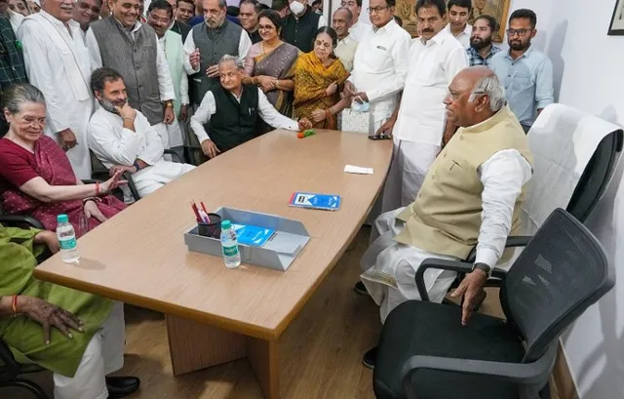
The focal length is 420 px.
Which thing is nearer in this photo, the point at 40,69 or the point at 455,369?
the point at 455,369

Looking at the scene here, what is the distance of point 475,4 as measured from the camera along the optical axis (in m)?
4.34

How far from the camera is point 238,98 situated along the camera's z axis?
9.50 feet

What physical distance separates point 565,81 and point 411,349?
208cm

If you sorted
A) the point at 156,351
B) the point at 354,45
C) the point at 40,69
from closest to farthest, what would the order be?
the point at 156,351 → the point at 40,69 → the point at 354,45

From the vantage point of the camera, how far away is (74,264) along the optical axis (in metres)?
1.27

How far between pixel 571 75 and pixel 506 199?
1.47 metres

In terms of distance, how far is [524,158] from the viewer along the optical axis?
1477 mm

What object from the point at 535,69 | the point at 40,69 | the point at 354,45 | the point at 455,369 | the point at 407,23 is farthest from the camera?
the point at 407,23

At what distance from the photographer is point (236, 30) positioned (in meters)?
3.25

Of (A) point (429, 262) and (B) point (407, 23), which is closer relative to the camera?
(A) point (429, 262)

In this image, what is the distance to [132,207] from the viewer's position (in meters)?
1.64

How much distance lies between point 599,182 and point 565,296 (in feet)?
2.08

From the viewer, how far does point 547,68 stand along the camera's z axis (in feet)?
9.13

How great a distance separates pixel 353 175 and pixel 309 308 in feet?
2.50

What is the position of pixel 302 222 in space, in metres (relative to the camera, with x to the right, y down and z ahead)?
(-0.03, 0.08, 1.48)

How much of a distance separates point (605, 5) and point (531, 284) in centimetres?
150

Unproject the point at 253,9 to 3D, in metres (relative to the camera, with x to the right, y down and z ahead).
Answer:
(-0.50, -1.61, 3.60)

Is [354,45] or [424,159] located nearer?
[424,159]

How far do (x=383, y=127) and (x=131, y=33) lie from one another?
5.87ft

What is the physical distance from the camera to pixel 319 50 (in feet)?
9.66

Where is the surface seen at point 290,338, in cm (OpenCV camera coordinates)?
(-11, 67, 205)

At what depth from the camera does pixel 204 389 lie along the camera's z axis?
5.79 ft
